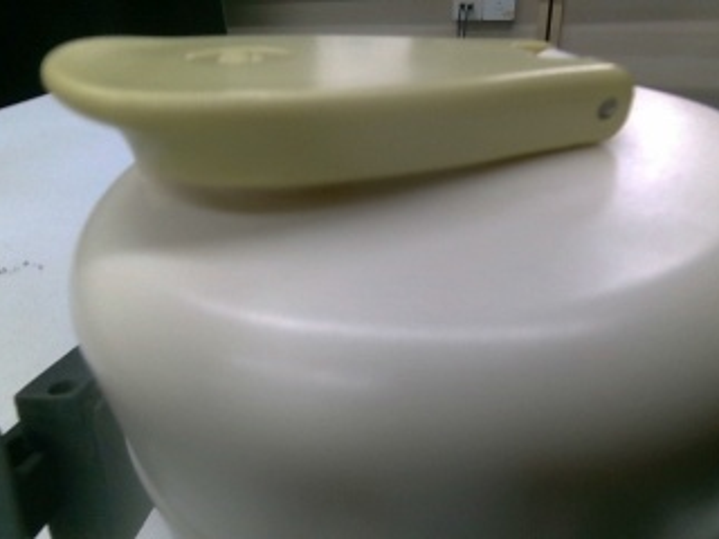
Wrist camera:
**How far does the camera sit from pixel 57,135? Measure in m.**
0.477 meters

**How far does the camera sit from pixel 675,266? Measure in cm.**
5.3 centimeters

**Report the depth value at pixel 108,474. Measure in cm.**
7.4 centimeters

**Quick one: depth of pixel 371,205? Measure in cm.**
6.7 centimeters

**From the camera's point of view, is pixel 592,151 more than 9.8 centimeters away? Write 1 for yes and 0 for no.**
0

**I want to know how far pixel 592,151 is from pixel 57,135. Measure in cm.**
52.8 centimeters

